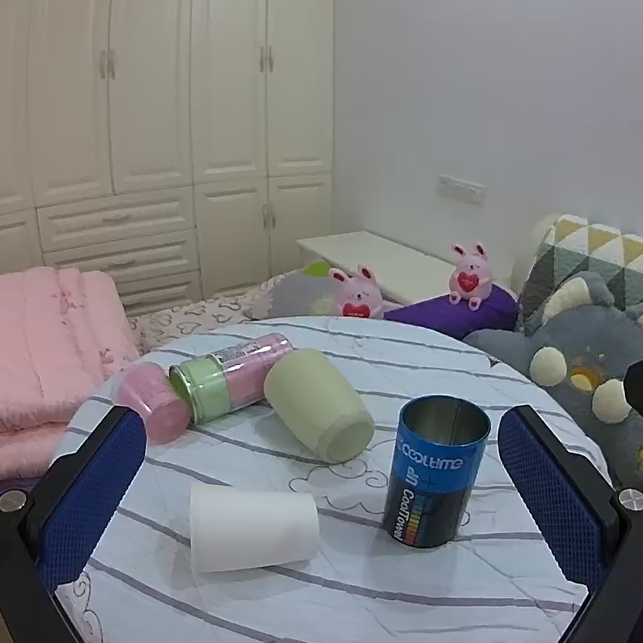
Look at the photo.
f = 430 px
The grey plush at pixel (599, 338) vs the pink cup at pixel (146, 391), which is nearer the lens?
pink cup
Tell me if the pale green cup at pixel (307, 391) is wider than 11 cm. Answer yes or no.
no
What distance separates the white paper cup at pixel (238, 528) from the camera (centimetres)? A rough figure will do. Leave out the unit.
24
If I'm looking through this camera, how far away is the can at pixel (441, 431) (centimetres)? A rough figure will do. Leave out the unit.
30
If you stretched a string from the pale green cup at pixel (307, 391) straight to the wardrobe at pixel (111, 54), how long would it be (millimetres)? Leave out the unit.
1912
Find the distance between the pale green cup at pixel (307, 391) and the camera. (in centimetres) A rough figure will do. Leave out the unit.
39
